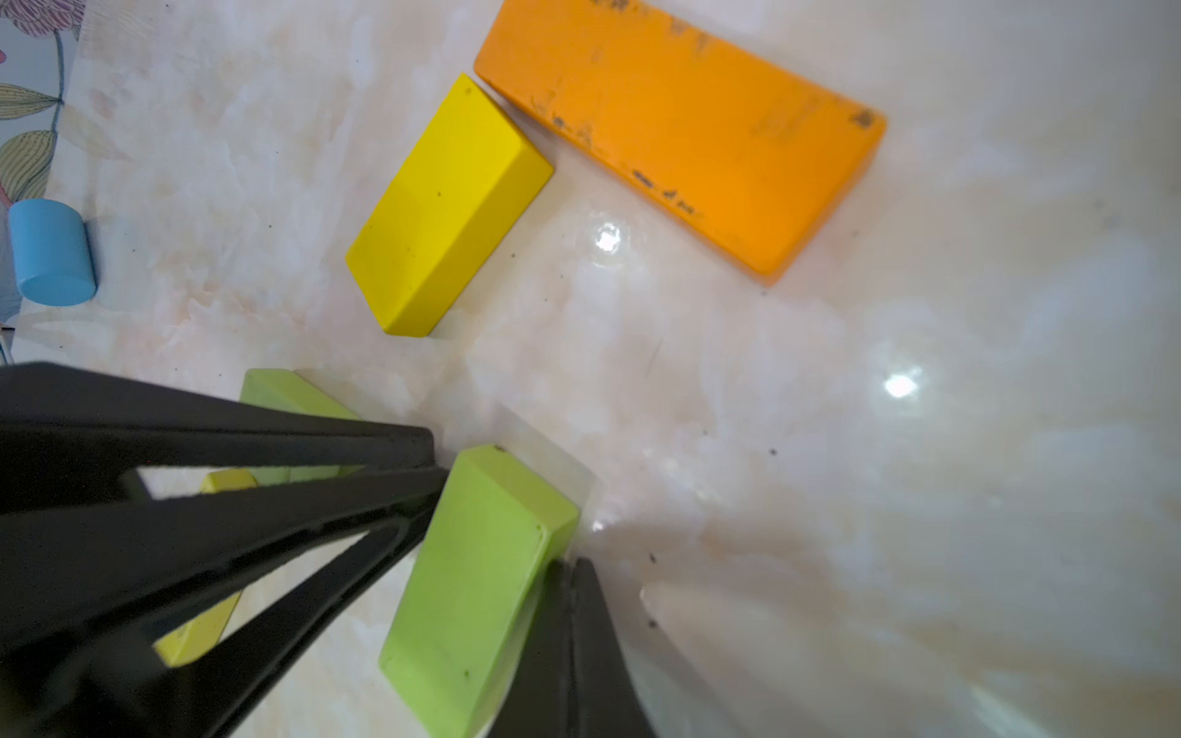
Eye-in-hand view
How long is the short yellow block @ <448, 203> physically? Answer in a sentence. The overall length of the short yellow block @ <448, 203> works out to 6.0 centimetres.
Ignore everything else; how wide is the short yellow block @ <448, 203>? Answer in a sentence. The width across the short yellow block @ <448, 203> works out to 3.3 centimetres.
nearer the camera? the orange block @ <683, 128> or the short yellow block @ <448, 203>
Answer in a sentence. In this photo, of the orange block @ <683, 128> and the short yellow block @ <448, 203>, the one closer to the camera is the orange block.
